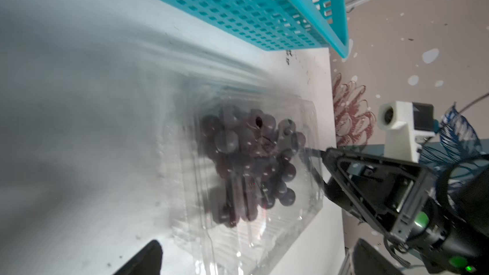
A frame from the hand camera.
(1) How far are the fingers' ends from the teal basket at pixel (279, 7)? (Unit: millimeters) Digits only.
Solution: 154
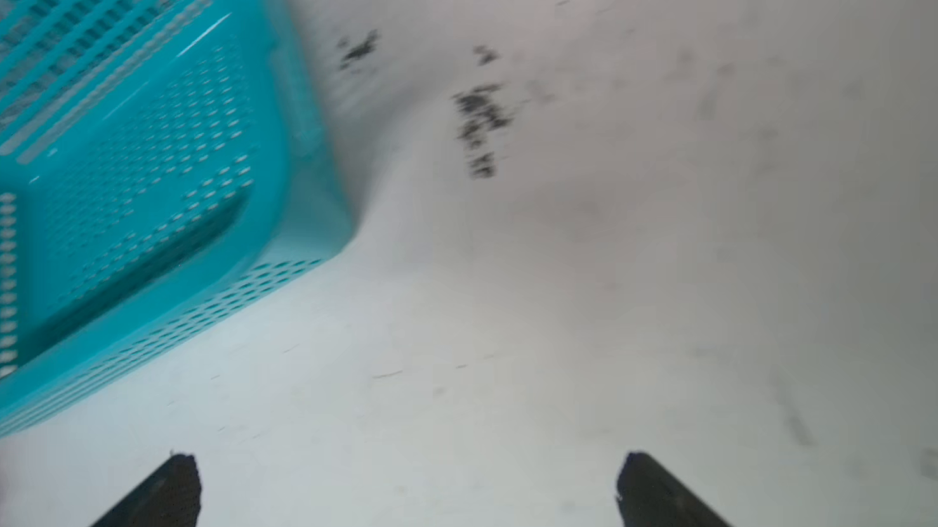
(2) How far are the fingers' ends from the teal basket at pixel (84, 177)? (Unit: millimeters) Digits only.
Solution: 371
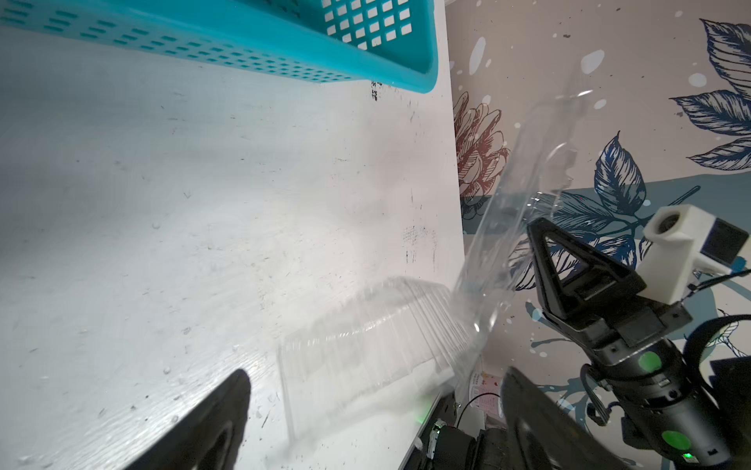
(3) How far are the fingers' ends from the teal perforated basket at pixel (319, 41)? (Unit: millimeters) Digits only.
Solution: 132
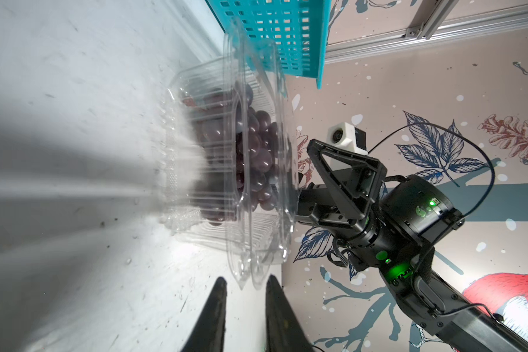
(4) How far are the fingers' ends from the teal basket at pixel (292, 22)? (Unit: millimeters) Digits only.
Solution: 200
